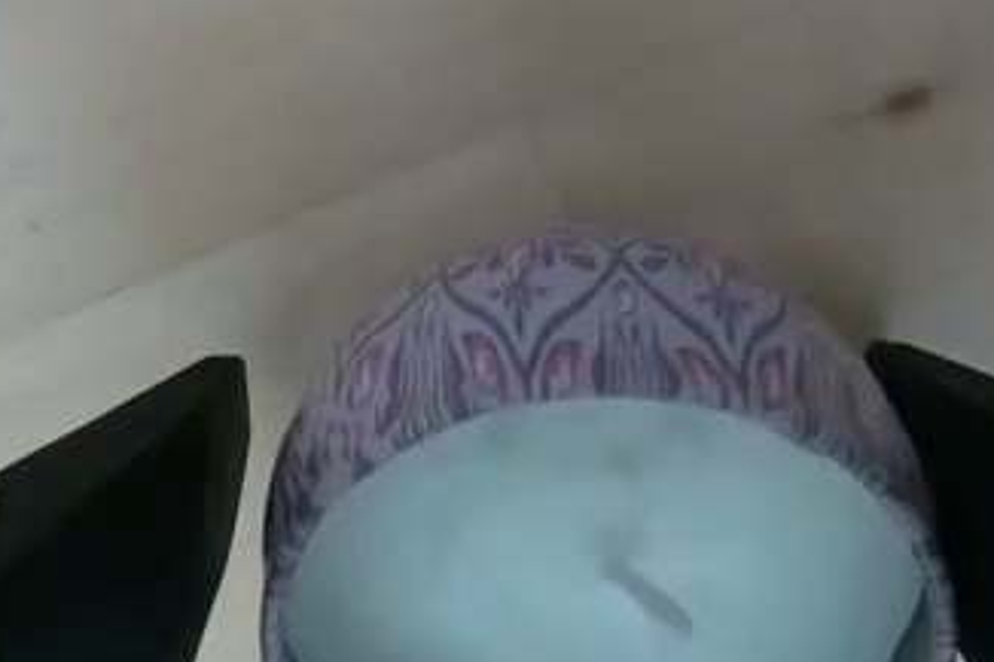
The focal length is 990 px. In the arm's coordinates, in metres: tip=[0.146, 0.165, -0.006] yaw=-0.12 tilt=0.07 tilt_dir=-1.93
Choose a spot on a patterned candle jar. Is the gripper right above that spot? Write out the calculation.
Patterned candle jar: at (602, 489)
Spot straight below the gripper: (547, 384)
Gap right in the image ≈ 0.003 m
Gap up in the image ≈ 0.007 m (measured in the arm's xy plane; from this camera angle, the point appears below the landing spot)
Image right, in the arm's axes = (cos(yaw), sin(yaw)) = (cos(-0.12), sin(-0.12)) = (0.993, -0.120)
Image up, in the arm's axes = (-sin(yaw), cos(yaw)) = (0.120, 0.993)
Move = gap right × image right + gap up × image up = 0.003 × (0.993, -0.120) + 0.007 × (0.120, 0.993) = (0.004, 0.007) m
New position = tip + move = (0.146, 0.165) + (0.004, 0.007) = (0.150, 0.172) m
Distance to move = √(0.004² + 0.007²) = 0.008 m
Lined up (within 0.02 m)? 0.008 < 0.02, so yes
